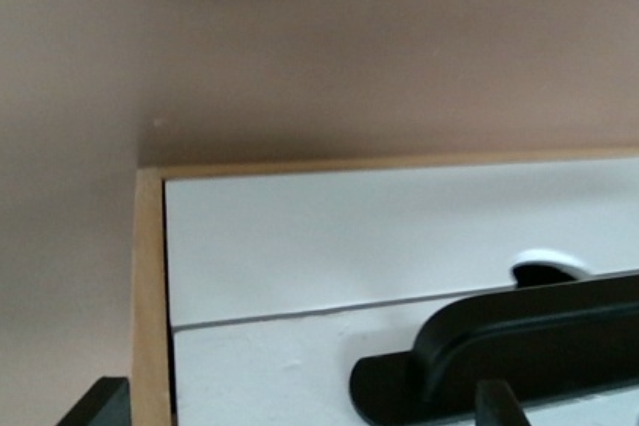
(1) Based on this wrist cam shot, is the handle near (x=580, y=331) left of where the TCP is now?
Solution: No.
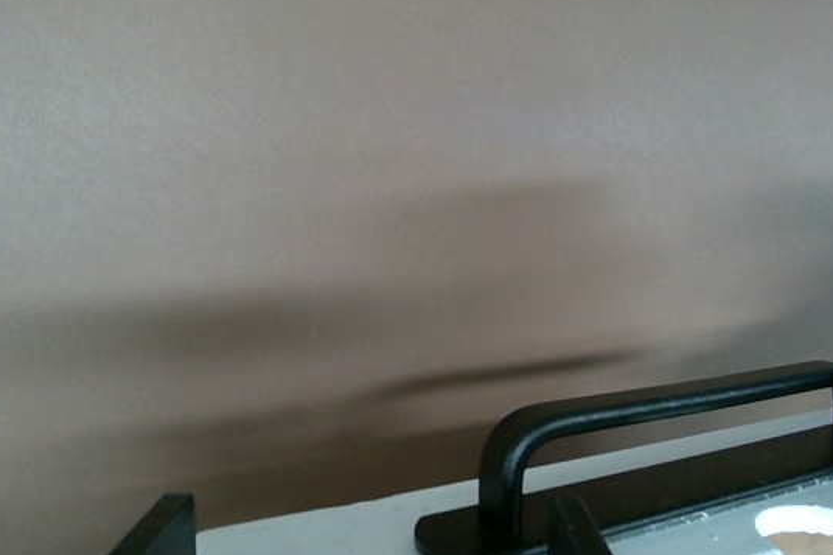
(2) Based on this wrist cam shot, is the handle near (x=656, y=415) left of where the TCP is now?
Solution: No.
